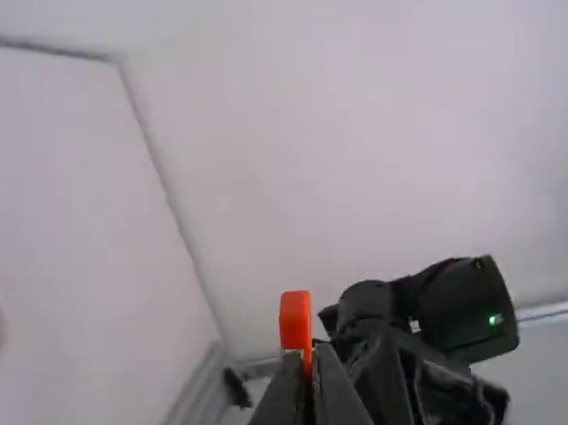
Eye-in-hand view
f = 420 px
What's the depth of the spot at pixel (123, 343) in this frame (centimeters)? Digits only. 73.0
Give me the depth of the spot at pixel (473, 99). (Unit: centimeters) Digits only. 81.1
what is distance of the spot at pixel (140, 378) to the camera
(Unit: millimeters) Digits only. 744
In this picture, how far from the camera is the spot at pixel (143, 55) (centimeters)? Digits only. 92.6
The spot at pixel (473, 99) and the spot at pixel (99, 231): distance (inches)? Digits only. 29.2
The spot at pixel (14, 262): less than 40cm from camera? No.
